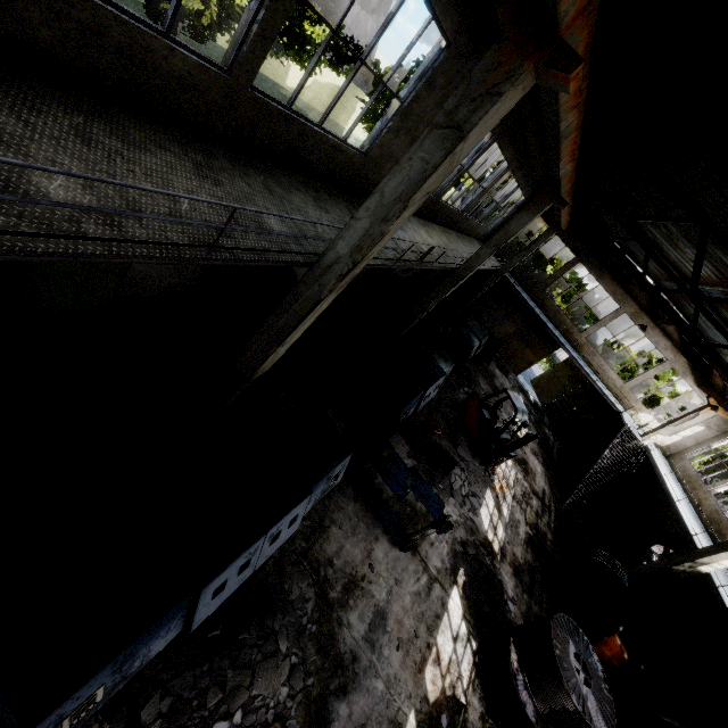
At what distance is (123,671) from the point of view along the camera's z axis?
363cm

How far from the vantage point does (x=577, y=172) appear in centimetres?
1018

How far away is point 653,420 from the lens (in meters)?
22.8

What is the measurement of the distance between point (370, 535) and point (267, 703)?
378cm

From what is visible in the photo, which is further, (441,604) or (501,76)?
(441,604)

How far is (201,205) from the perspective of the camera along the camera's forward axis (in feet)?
14.6

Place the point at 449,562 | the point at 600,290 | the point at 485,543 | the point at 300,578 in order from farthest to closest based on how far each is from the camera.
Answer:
the point at 600,290 > the point at 485,543 > the point at 449,562 > the point at 300,578

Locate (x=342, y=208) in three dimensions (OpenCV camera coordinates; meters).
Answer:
(-0.47, -3.50, 8.20)

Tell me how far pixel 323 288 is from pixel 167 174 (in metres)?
2.40

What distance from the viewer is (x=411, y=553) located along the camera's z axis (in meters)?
9.11

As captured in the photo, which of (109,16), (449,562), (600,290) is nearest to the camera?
(109,16)

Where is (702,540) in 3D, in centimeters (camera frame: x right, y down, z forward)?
(1328, 694, 1428)

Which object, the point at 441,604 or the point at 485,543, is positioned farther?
the point at 485,543

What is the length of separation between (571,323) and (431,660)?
2192 cm

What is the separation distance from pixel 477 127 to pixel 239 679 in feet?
25.6

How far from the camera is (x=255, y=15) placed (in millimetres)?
4699

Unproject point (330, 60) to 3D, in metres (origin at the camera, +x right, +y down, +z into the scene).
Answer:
(-1.96, -17.75, 21.31)

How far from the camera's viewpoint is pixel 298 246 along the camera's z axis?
5.59m

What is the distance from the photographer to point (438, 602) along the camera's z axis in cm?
877

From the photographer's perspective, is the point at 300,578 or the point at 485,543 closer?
the point at 300,578

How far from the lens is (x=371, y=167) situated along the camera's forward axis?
9.13 m

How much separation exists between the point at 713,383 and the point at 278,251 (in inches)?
1060

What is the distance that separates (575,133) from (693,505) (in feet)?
66.2
